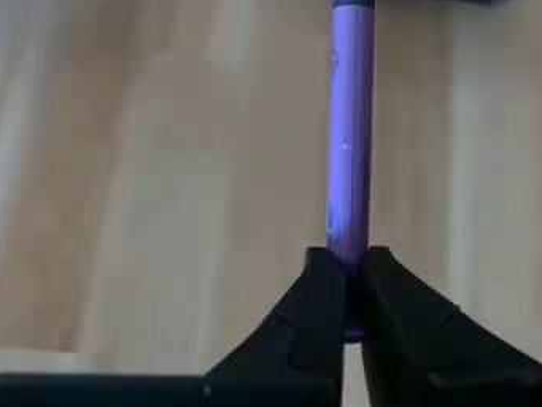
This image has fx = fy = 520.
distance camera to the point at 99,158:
20 cm.
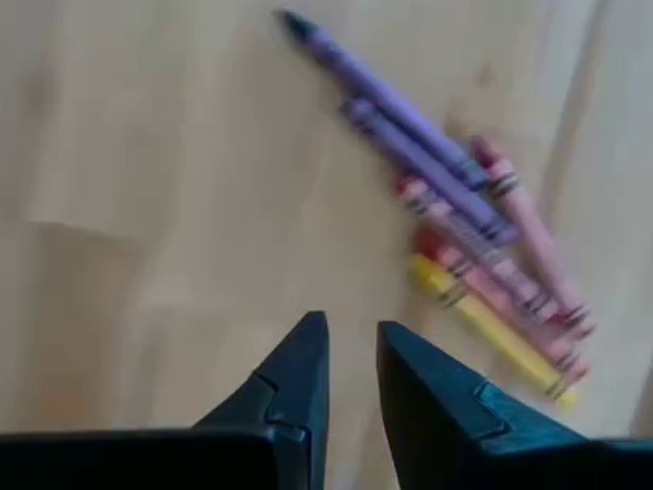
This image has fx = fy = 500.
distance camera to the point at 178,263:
18 cm.
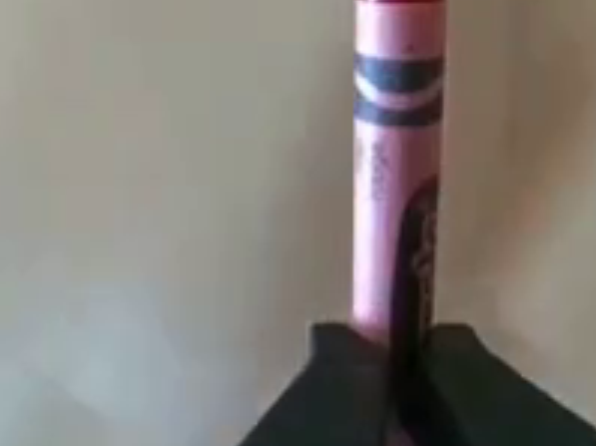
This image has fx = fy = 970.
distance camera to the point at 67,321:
16 cm.
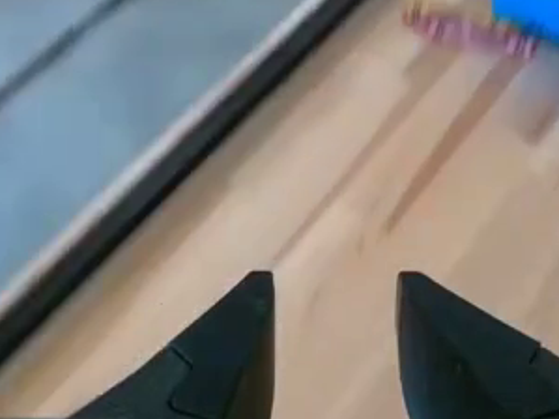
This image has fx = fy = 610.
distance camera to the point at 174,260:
40 cm.
